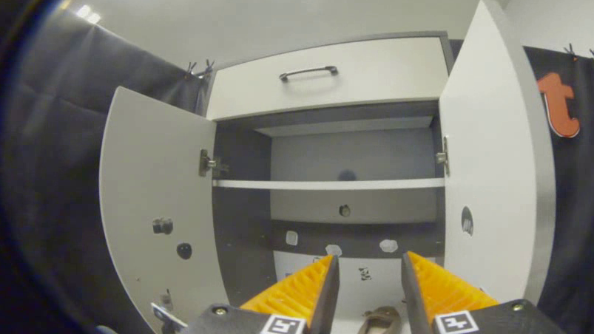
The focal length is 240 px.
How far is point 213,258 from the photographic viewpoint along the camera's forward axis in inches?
18.70

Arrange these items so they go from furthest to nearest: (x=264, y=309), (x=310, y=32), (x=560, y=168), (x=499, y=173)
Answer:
(x=310, y=32) → (x=560, y=168) → (x=499, y=173) → (x=264, y=309)

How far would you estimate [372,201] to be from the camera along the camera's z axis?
0.619 meters

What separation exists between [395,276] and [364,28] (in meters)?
2.252

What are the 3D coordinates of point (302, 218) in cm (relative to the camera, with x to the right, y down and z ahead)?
(1.1, 17.5, 70.4)

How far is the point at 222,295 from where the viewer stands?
1.517 ft

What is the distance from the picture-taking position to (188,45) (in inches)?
80.24

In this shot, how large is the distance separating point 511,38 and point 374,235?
610 millimetres

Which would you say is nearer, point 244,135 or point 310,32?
point 244,135

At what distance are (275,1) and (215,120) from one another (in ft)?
5.674

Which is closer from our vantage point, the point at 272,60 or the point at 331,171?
the point at 272,60

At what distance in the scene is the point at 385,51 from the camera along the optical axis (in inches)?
14.79

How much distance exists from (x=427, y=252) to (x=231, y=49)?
8.467 ft

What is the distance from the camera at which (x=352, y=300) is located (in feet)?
1.979

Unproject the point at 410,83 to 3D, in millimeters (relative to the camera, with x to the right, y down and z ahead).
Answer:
(186, -162, 344)

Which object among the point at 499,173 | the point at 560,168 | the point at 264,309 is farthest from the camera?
the point at 560,168

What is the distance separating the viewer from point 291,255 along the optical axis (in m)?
0.706

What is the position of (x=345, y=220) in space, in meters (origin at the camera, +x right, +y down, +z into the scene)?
(0.132, 0.173, 0.644)

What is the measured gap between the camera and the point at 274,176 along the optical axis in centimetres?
74.3

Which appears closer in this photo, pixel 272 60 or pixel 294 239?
pixel 272 60

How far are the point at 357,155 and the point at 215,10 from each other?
6.603 feet

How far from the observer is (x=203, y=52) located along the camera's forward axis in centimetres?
213.4

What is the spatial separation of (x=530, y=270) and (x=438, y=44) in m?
0.454
